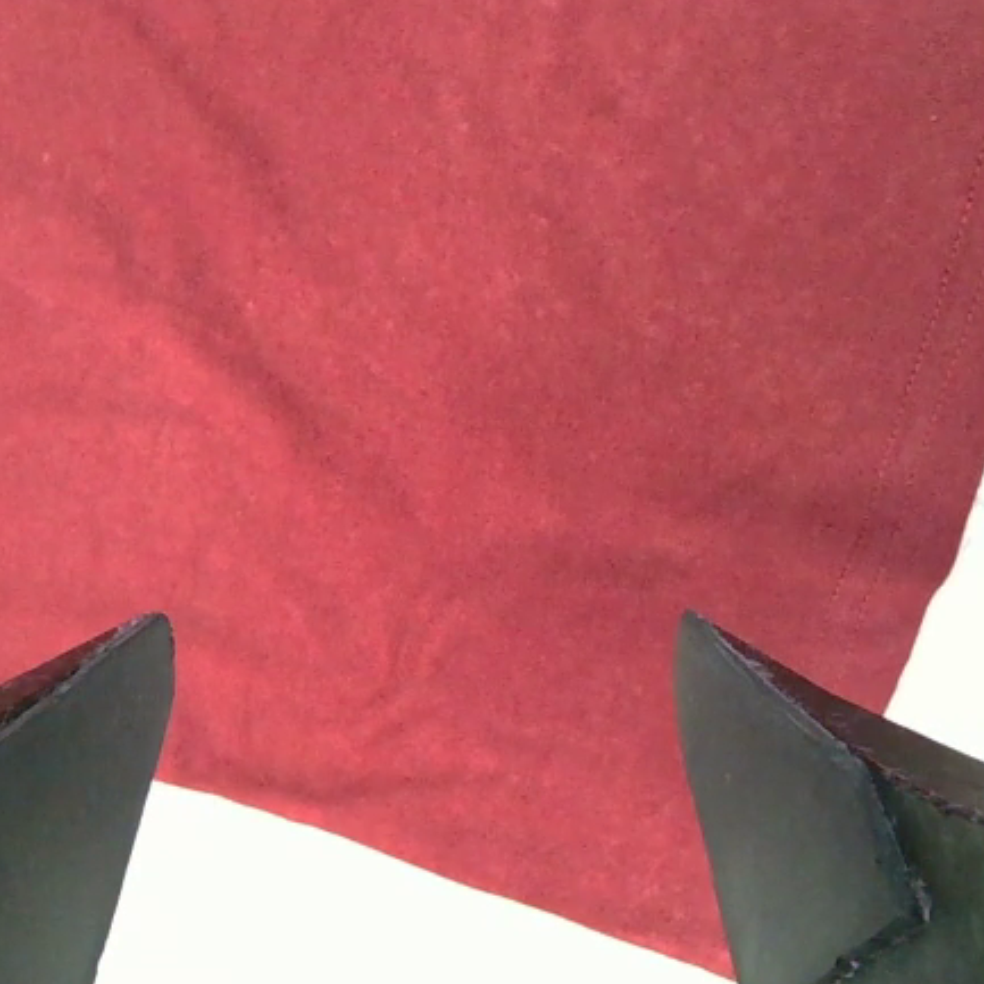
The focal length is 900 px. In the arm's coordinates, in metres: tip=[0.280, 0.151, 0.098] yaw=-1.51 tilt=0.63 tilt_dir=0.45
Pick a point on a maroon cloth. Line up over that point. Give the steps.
Maroon cloth: at (423, 339)
Spot straight below the gripper: (525, 503)
Offset right in the image ≈ -0.027 m
Offset up in the image ≈ 0.041 m
Image right, in the arm's axes = (cos(yaw), sin(yaw)) = (cos(-1.51), sin(-1.51)) = (0.061, -0.998)
Image up, in the arm's axes = (-sin(yaw), cos(yaw)) = (0.998, 0.061)
Move = offset right × image right + offset up × image up = -0.027 × (0.061, -0.998) + 0.041 × (0.998, 0.061) = (0.039, 0.029) m
Goal = tip + move = (0.280, 0.151) + (0.039, 0.029) = (0.319, 0.180) m
Length of the move = √(0.039² + 0.029²) = 0.049 m
Lined up already (within 0.02 m)? 0.049 ≥ 0.02, so no
